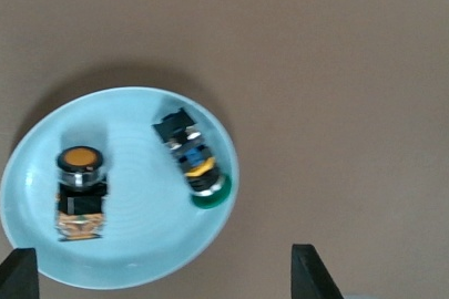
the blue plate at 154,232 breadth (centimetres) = 18.5
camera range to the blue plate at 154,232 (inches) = 14.9
